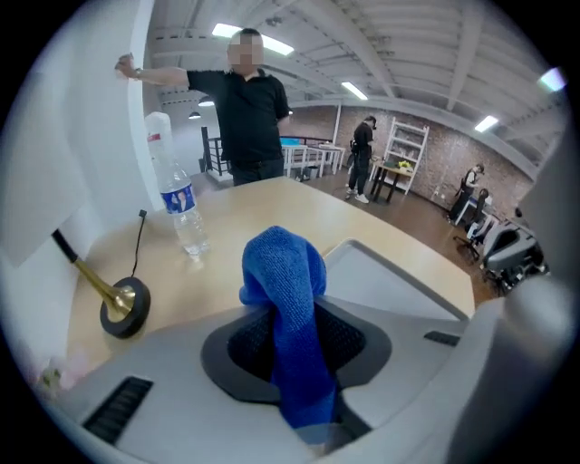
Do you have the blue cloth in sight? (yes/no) Yes.
